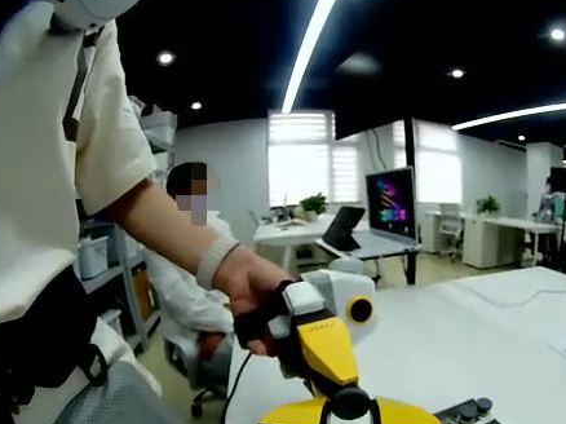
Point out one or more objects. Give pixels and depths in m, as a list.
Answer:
- stopper (350, 400): 0.096 m

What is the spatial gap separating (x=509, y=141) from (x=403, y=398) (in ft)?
20.62

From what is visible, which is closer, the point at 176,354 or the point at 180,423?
the point at 180,423

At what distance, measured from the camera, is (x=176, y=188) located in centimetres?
99.4

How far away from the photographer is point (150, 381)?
0.23 metres

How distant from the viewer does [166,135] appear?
265.2 centimetres

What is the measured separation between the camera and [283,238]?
211.8 cm

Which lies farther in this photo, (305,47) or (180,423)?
(305,47)

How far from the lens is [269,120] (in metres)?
4.52

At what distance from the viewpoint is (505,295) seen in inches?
21.31

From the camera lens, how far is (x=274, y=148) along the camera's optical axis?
4.53 metres

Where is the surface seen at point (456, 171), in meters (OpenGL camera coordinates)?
(3.163, 0.914, -4.382)

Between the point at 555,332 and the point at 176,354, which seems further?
the point at 176,354

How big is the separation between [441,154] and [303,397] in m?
5.18

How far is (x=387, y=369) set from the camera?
0.34 meters

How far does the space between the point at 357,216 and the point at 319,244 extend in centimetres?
22.0

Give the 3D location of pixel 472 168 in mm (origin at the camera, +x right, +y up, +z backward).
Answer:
(3508, 1015, -4323)

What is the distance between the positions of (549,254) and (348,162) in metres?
3.56
